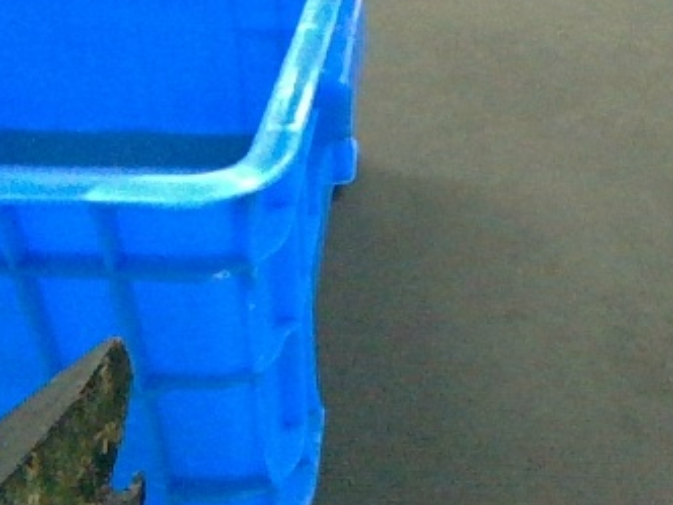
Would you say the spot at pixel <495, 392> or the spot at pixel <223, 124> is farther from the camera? the spot at pixel <223, 124>
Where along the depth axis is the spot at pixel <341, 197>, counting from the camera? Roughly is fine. around 52 centimetres
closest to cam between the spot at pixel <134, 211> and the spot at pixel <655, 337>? the spot at pixel <134, 211>
